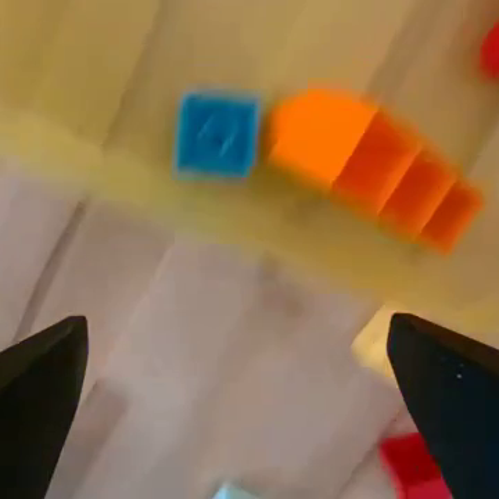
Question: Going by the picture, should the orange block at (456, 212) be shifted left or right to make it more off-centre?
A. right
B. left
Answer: A.

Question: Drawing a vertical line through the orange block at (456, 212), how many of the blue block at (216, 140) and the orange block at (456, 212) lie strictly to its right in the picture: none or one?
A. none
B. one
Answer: A.

